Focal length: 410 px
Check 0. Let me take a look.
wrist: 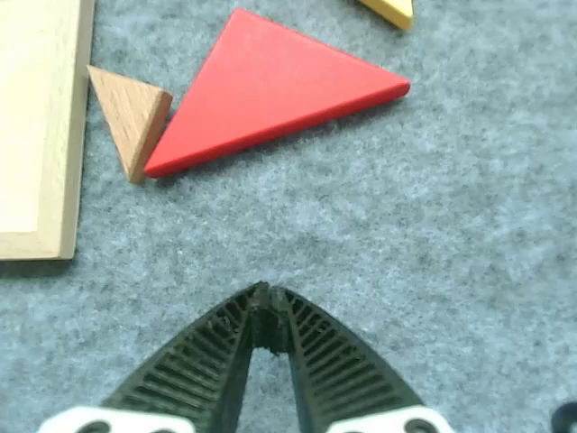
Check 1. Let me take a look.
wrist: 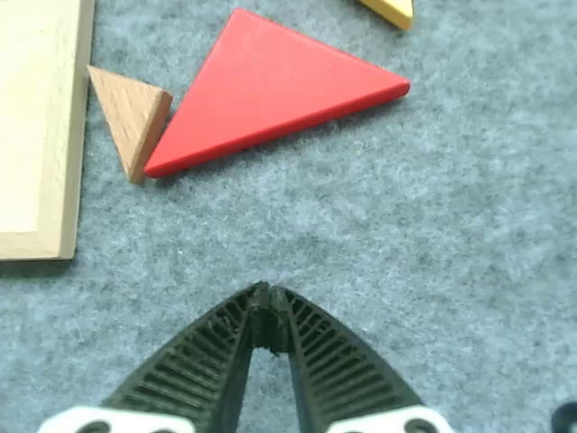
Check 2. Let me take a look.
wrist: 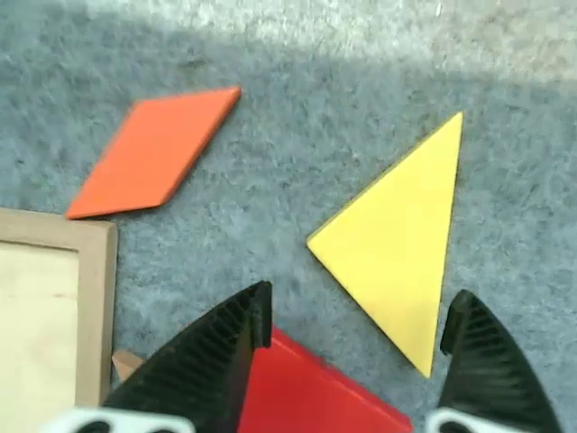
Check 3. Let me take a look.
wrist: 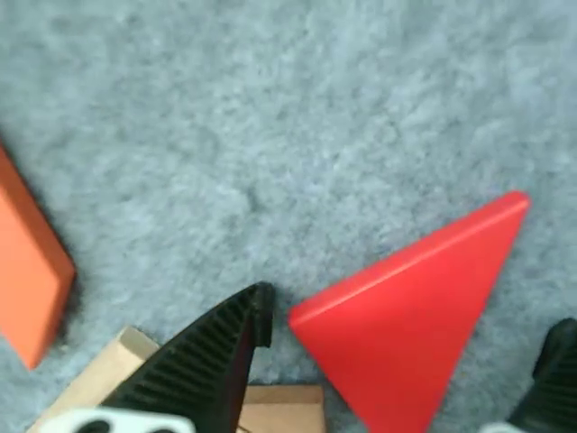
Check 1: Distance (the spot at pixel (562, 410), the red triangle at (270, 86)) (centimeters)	13.6
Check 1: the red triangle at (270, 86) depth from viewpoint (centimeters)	13.7
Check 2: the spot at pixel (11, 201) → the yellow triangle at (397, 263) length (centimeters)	14.4
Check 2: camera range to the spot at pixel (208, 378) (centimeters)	8.6
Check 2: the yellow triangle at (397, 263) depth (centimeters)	14.4
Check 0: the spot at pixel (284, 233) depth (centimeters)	13.9
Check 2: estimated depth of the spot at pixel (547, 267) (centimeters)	15.1
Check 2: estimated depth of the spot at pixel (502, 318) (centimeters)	15.5
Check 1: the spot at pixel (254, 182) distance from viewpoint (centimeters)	14.3
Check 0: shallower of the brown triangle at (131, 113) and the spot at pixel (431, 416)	spot at pixel (431, 416)
